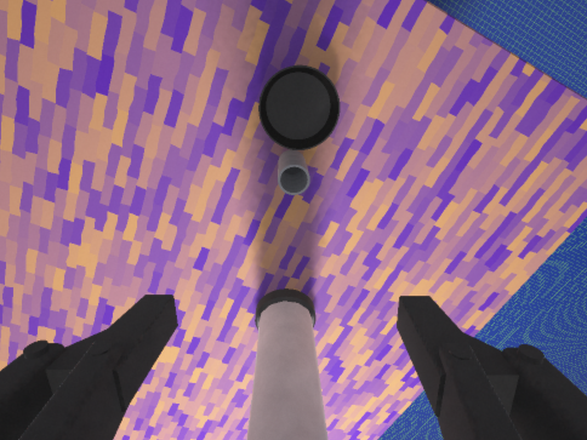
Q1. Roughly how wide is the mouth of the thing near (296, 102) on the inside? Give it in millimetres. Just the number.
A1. 80

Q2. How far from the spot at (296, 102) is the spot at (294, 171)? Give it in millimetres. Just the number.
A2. 79

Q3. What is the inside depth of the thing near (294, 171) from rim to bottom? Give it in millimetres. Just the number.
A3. 56

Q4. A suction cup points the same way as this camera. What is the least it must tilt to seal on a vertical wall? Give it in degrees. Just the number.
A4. 62

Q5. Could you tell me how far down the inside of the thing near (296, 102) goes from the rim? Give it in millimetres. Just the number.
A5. 21

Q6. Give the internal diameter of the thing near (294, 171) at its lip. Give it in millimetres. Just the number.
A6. 28

